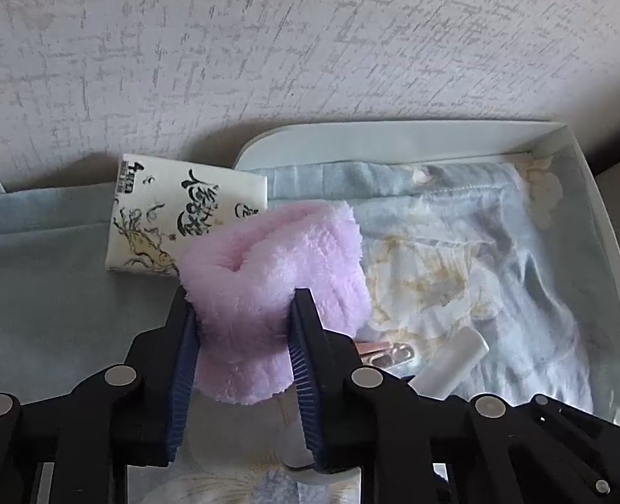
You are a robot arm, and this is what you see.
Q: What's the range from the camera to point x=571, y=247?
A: 10.9 inches
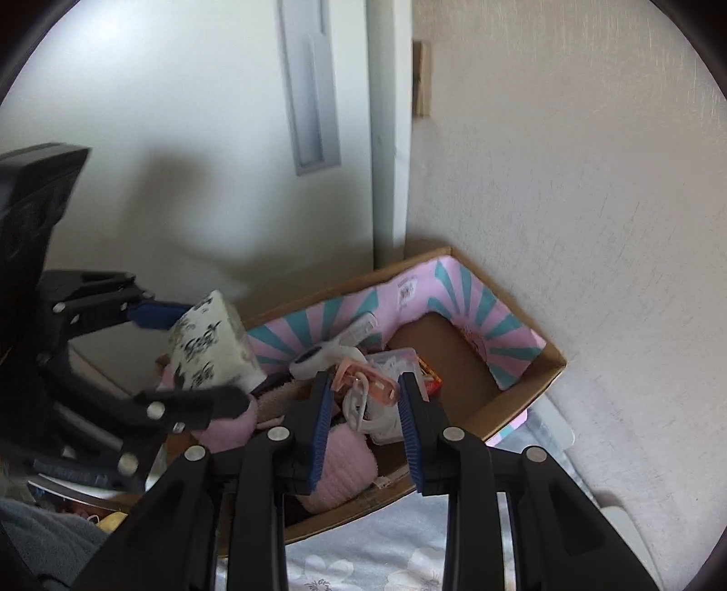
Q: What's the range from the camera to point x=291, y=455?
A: 2.8 inches
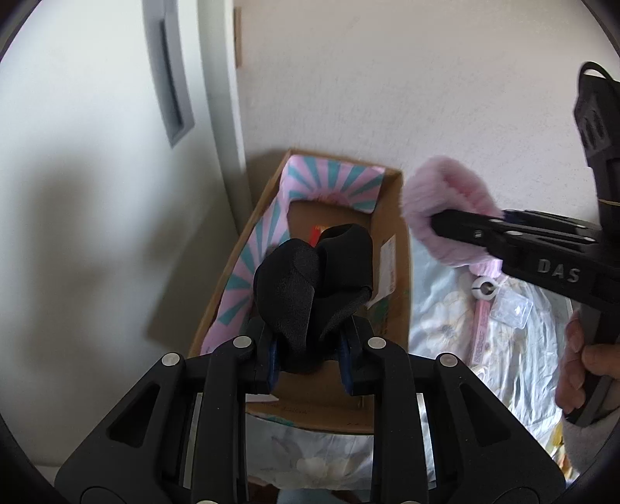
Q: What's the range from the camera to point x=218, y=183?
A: 12.5 inches
